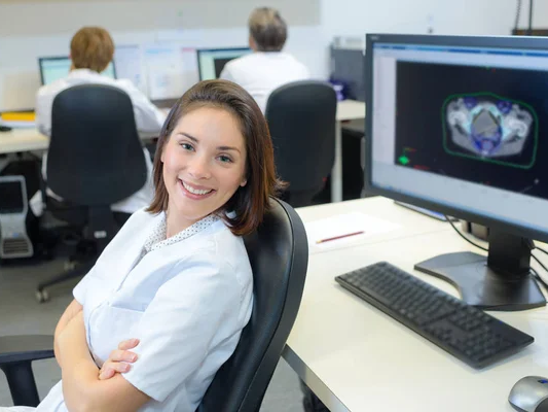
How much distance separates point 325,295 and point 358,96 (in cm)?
268

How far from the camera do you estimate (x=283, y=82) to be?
10.0 ft

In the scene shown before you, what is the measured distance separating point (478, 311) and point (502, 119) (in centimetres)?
35

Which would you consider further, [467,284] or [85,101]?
[85,101]

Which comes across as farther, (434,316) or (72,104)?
(72,104)

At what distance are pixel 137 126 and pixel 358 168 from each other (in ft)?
4.76

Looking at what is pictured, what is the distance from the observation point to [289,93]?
8.31 feet

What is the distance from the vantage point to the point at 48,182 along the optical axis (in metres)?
2.56

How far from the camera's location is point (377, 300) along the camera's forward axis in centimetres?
113

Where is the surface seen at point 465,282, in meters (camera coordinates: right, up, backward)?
(0.37, -0.15, -1.20)

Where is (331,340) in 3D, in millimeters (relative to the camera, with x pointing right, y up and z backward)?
(96, -223, -1026)

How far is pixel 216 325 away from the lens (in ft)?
2.96

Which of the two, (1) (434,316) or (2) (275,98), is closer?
(1) (434,316)

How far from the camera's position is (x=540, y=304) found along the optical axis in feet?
3.67

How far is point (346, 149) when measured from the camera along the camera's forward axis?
3727 millimetres

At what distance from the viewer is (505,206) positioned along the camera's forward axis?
1.13m

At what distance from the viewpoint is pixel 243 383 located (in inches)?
35.3

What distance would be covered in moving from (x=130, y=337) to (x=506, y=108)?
755 millimetres

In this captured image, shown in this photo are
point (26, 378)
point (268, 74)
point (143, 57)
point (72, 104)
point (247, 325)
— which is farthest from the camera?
point (143, 57)

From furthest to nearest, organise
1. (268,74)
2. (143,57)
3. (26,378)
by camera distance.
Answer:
(143,57), (268,74), (26,378)

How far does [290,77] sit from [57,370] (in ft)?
5.66

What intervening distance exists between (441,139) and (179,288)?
0.63 metres

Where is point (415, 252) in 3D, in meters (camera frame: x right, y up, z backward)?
(0.32, -0.10, -1.38)
